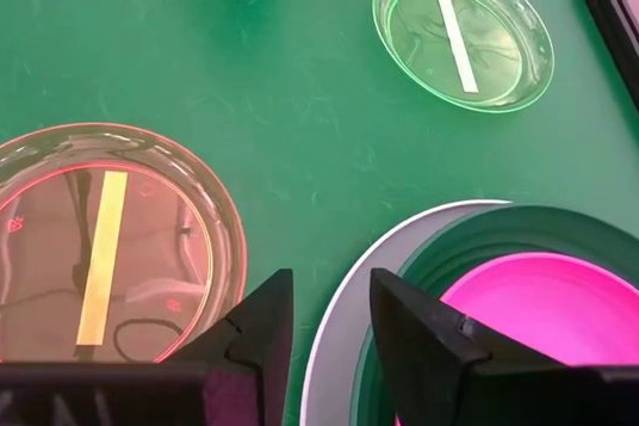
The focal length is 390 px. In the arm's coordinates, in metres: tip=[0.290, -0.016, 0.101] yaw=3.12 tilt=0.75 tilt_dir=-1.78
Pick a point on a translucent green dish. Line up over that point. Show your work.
Translucent green dish: at (470, 47)
Spot straight below the gripper: (278, 323)
Offset right in the picture ≈ 0.153 m
Offset up in the picture ≈ 0.221 m
Picture right, in the arm's axes = (cos(yaw), sin(yaw)) = (cos(3.12), sin(3.12)) = (-1.000, 0.022)
Picture up, in the arm's axes = (-sin(yaw), cos(yaw)) = (-0.022, -1.000)
Move = offset right × picture right + offset up × picture up = 0.153 × (-1.000, 0.022) + 0.221 × (-0.022, -1.000) = (-0.158, -0.218) m
New position = tip + move = (0.290, -0.016) + (-0.158, -0.218) = (0.132, -0.234) m
Distance to move = √((-0.158)² + (-0.218)²) = 0.269 m
Lined up already (within 0.02 m)? 0.269 ≥ 0.02, so no
